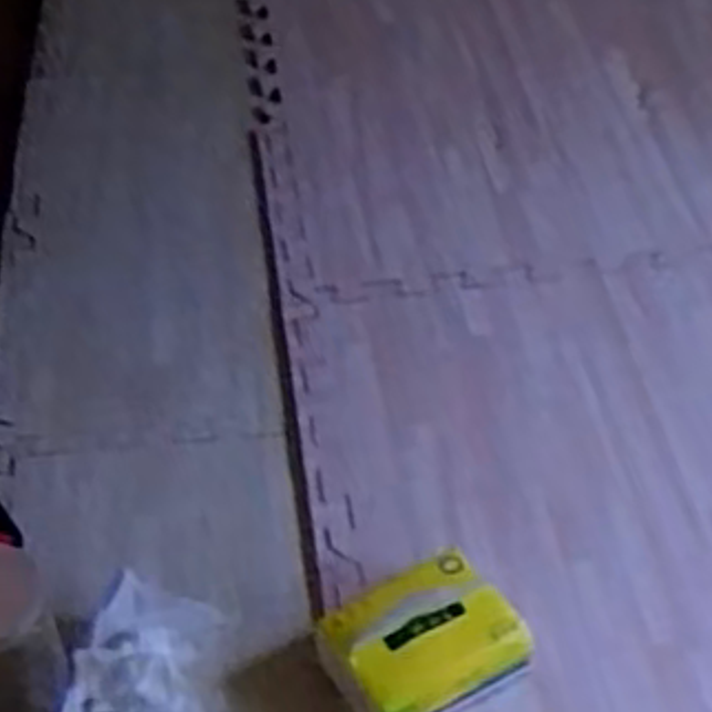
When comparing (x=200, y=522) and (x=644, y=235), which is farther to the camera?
(x=644, y=235)

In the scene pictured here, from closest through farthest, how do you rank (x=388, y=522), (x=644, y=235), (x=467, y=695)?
(x=467, y=695), (x=388, y=522), (x=644, y=235)

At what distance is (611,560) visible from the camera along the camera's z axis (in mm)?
978

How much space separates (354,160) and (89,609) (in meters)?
0.620

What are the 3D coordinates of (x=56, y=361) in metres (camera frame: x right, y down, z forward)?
(-0.281, 0.005, 1.222)

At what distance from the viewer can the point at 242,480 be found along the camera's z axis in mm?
1058

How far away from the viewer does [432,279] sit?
3.939 feet

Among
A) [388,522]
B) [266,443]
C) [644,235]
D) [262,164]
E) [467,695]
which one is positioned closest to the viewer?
[467,695]

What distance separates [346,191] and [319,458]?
0.367 metres

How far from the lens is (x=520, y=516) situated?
3.359 ft

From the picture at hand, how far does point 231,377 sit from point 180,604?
0.261 metres

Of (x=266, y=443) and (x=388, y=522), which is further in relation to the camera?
(x=266, y=443)

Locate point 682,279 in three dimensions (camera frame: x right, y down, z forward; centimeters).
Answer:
(29.1, -6.8, 120.8)

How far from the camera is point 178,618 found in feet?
3.105

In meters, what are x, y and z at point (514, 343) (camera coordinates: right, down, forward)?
(0.133, -0.010, 1.126)

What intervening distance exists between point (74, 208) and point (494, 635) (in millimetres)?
723

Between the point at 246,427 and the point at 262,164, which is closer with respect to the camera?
the point at 246,427

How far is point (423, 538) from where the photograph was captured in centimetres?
98.2

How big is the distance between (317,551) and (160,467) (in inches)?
6.52

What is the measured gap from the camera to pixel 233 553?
3.317 ft

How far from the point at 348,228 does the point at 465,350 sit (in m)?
0.209

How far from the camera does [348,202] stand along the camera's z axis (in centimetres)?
130.9

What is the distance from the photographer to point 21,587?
2.652 ft
